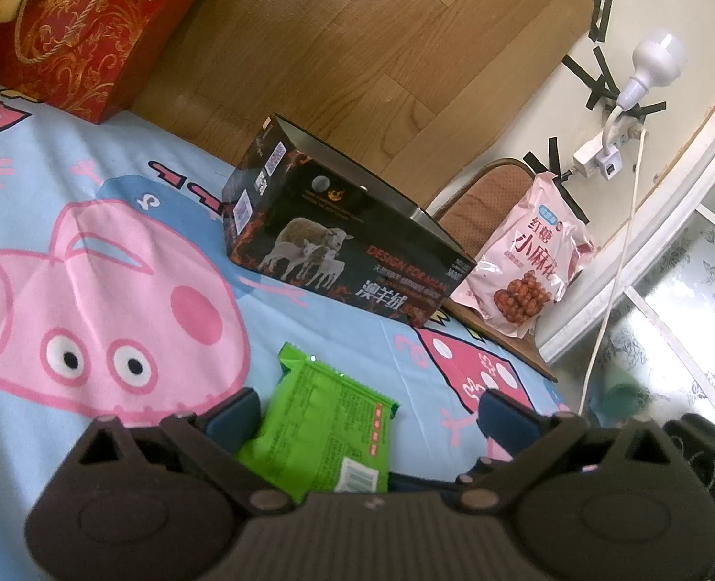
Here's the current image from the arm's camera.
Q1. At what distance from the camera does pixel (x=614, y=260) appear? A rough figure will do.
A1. The depth is 60cm.

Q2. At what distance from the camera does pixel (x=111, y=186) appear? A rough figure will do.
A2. The depth is 18cm.

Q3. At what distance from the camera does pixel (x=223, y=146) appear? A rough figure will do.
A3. The depth is 36cm.

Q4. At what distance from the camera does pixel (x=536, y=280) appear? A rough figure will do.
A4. The depth is 46cm.

